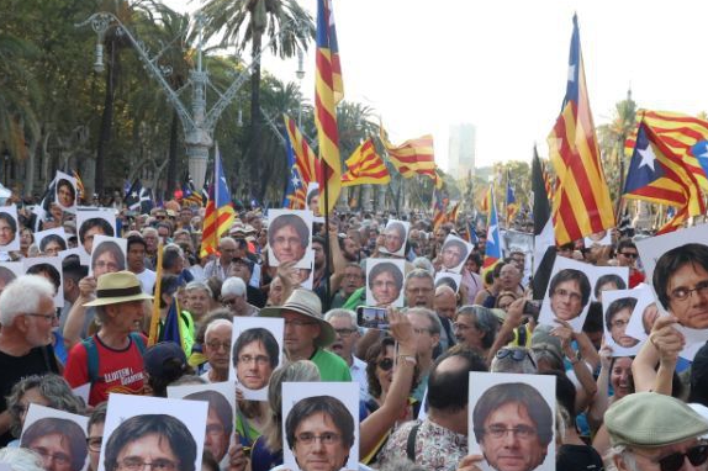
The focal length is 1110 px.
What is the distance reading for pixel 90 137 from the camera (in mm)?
59943

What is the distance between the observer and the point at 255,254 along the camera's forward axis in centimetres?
1576

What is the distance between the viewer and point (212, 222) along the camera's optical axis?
12.8 m

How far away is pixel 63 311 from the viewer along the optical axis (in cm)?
870

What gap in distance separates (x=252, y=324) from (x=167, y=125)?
56.7m

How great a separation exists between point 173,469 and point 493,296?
26.7ft

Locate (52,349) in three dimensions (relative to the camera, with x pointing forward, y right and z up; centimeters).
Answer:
(609, -163, -62)

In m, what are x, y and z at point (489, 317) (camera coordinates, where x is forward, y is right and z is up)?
(7.13, 0.88, -0.53)

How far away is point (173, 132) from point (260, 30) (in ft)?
26.8

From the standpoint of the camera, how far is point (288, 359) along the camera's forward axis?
5.88m

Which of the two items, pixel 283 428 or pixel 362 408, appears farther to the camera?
pixel 362 408

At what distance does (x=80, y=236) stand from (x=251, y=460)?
601 cm

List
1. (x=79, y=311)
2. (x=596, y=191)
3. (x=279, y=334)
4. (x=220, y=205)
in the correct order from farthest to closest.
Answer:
(x=220, y=205) > (x=596, y=191) > (x=79, y=311) > (x=279, y=334)

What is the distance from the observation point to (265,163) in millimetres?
79469

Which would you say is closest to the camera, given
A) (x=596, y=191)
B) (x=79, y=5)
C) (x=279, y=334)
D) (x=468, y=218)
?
(x=279, y=334)

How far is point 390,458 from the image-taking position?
13.9 feet

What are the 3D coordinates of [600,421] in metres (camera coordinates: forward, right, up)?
(6.19, 1.40, -1.06)

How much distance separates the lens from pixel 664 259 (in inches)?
170

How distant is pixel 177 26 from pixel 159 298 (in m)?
44.6

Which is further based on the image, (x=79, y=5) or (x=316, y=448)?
(x=79, y=5)

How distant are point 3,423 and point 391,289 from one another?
143 inches

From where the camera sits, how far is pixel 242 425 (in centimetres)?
542

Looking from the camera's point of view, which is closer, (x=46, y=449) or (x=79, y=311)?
(x=46, y=449)
